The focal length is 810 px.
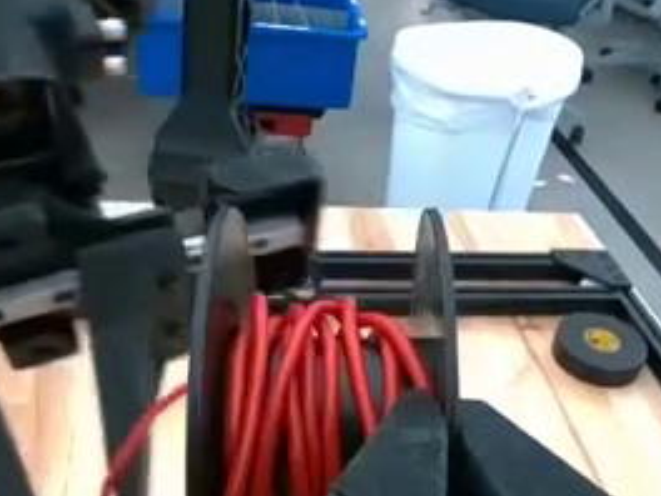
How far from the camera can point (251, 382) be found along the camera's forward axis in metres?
0.116

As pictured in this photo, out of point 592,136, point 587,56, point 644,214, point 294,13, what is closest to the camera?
point 294,13

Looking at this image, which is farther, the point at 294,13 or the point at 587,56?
the point at 587,56

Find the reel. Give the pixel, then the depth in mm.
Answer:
[294, 424], 113 mm

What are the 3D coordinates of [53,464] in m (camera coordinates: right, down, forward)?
(-0.178, 0.140, 0.524)

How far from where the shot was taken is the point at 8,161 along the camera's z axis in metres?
0.223

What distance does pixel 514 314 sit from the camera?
0.717 m

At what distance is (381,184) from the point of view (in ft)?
8.239

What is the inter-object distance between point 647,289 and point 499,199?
2.031 feet

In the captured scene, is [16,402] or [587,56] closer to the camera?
[16,402]

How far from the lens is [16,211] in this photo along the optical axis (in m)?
0.226

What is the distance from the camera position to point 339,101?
2.078 metres

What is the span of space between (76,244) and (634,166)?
2.949 m

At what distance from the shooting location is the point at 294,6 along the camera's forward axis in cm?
220.3

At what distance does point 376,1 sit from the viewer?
406.1 cm

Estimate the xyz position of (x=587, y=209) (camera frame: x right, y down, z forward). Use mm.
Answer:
(834, -125, 2594)

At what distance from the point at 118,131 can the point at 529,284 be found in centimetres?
209.9

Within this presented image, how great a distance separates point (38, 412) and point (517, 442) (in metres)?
0.533
